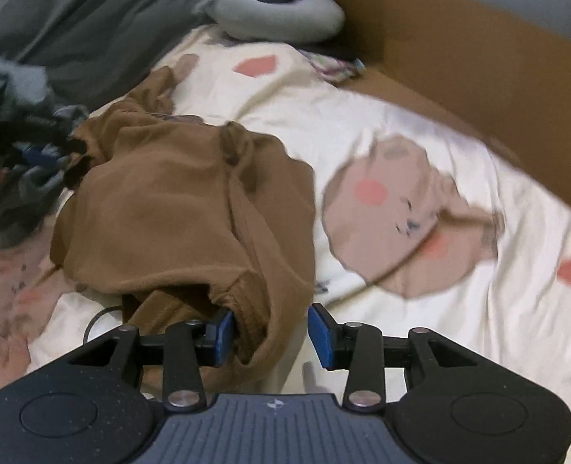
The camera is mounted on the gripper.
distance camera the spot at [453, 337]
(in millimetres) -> 208 millimetres from the camera.
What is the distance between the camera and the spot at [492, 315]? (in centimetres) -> The depth is 21.0 centimetres.
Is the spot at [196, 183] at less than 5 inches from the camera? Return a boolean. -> false
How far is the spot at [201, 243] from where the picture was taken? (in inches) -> I'd estimate 7.9 inches.
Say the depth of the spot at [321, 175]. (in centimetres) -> Estimated at 32.9 centimetres.
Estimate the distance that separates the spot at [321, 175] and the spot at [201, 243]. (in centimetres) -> The distance is about 17.4 centimetres.
